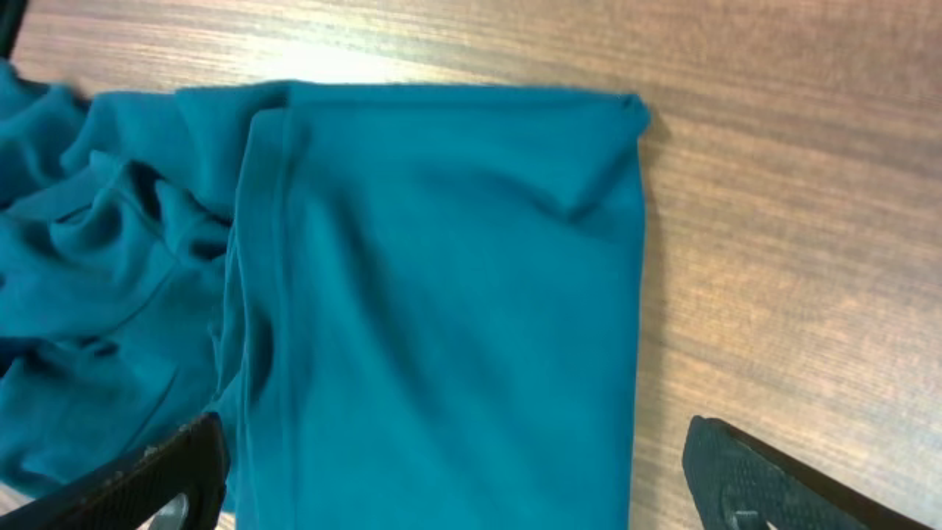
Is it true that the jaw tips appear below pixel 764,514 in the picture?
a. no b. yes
a. no
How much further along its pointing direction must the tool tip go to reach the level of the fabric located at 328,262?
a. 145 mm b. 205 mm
a. 145 mm
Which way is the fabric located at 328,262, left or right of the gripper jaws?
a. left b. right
a. left
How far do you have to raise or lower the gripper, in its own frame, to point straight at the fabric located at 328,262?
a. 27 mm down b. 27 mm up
a. 27 mm down
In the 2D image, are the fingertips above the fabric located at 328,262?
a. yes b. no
b. no
